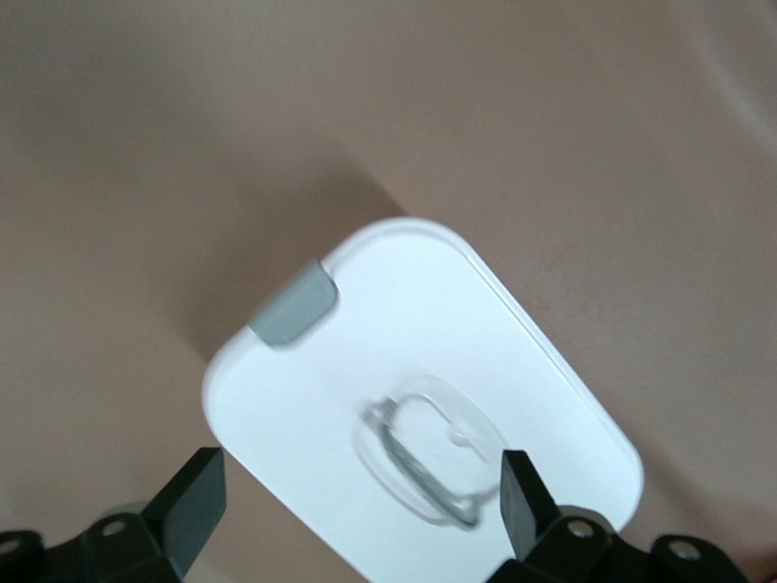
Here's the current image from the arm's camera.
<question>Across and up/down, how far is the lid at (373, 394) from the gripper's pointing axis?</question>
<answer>left: 4 mm and down: 24 mm</answer>
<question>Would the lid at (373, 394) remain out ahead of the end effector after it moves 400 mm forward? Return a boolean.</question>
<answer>false</answer>
